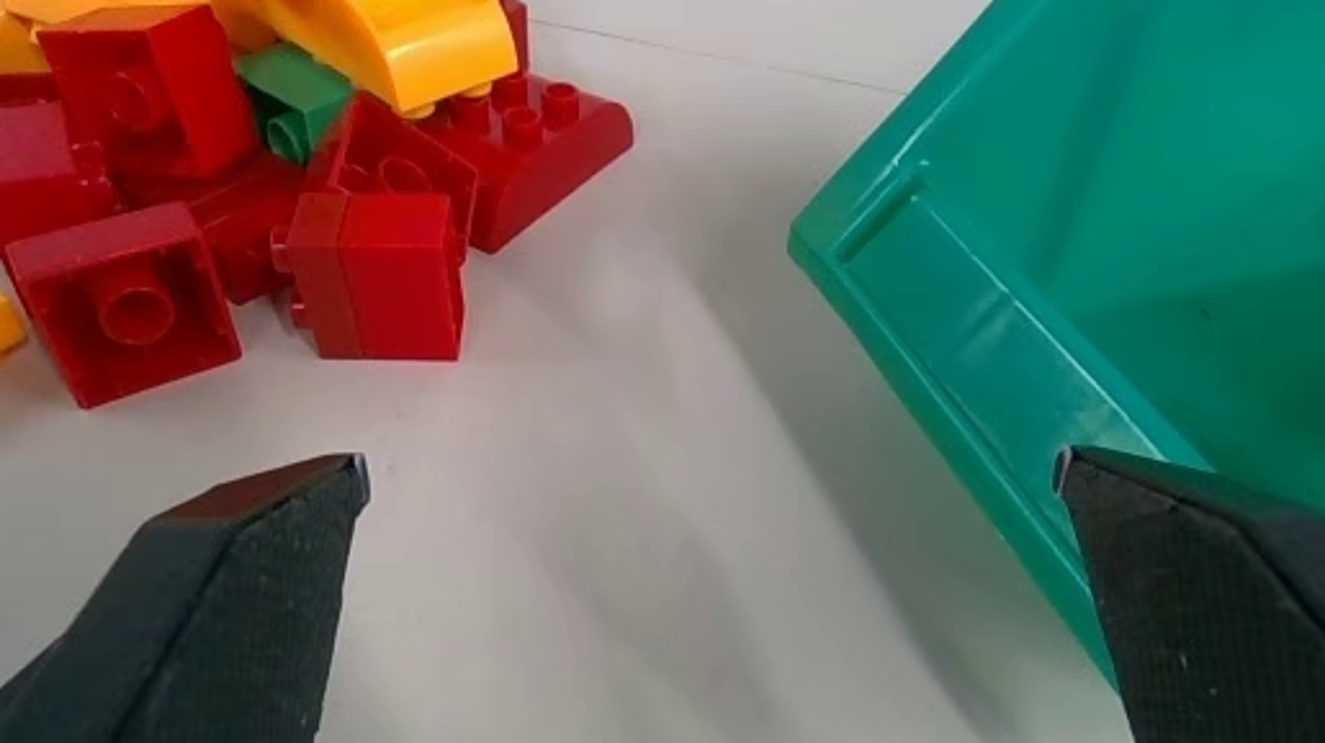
Question: Can you estimate how wide the green block seen at [299, 96] actually is (centimeters)? Answer in a sentence.
Answer: I'd say 2.0 centimetres.

Question: What's the depth to the green block seen at [299, 96] (centimeters)? Answer in a sentence.
Answer: The depth is 21.9 centimetres.

